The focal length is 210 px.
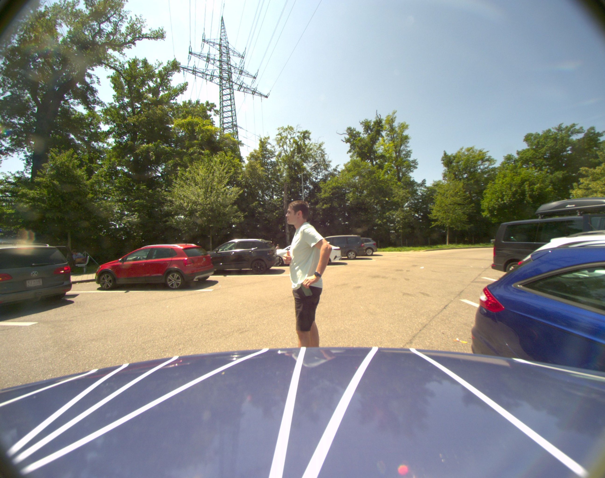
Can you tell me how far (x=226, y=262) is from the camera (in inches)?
376

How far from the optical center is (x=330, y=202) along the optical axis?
2690 centimetres

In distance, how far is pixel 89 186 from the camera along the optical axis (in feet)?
40.3

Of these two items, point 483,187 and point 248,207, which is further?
point 483,187

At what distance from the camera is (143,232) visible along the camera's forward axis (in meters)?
19.5

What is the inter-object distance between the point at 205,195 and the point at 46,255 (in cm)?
1140

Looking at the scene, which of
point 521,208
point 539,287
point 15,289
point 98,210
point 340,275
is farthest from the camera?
point 521,208

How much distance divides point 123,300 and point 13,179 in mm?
23952

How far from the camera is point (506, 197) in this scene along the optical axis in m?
24.4

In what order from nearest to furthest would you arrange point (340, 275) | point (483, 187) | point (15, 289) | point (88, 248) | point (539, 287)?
point (539, 287), point (15, 289), point (340, 275), point (88, 248), point (483, 187)

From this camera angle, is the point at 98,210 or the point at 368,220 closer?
the point at 98,210

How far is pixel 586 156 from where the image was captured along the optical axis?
143ft

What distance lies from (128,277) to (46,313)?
1.91m

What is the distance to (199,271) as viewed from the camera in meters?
7.31

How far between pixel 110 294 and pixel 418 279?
35.6 ft

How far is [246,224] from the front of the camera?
77.3 feet

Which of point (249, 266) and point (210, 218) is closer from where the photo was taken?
point (249, 266)

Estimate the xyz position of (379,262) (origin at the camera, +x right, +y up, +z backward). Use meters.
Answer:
(4.88, -1.35, -13.67)

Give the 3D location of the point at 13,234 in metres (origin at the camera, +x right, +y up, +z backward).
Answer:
(-21.72, 0.54, -15.89)

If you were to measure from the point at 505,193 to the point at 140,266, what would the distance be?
34.1 metres

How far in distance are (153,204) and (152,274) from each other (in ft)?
56.9

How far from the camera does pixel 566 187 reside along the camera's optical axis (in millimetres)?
45145

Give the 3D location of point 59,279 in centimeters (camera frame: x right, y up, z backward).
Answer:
(-648, -100, -564)
